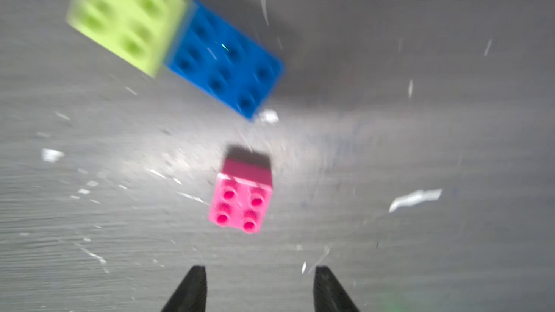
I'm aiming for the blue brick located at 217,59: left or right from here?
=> Aligning the TCP with the blue brick located at 217,59 requires a shift to the left.
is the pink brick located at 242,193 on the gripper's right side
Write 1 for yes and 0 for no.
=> 0
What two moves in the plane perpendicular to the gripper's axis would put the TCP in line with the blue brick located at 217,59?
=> The in-plane displacement from the gripper axis to the blue brick located at 217,59 amounts to 2.3 centimeters left and 6.4 centimeters up.
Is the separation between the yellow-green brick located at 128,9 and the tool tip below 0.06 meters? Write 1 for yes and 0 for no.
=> 0
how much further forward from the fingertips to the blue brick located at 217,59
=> Along where the gripper points, the separation between its tips and the blue brick located at 217,59 is 5.5 centimeters.
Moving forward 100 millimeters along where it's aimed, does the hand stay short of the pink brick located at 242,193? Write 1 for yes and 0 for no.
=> 0
